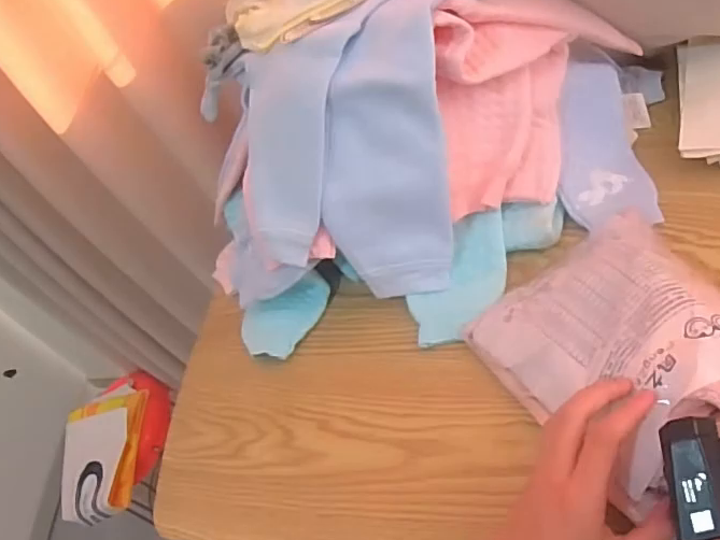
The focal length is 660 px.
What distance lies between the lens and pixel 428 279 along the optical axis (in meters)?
0.607

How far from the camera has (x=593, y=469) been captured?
347 millimetres

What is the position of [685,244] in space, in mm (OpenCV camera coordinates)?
(278, -27, 524)

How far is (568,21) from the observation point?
0.577m

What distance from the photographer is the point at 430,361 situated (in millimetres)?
571

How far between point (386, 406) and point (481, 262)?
0.507ft

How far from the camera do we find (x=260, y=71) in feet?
1.987

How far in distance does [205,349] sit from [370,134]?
32.5cm

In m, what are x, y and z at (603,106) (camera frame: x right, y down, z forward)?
(0.225, -0.165, 0.599)

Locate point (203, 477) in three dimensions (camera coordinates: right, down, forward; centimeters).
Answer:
(-16.8, 19.7, 63.6)

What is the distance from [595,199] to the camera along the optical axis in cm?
58.7

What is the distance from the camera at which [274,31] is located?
609 millimetres

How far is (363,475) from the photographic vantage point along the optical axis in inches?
21.14

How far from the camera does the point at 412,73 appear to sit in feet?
1.719
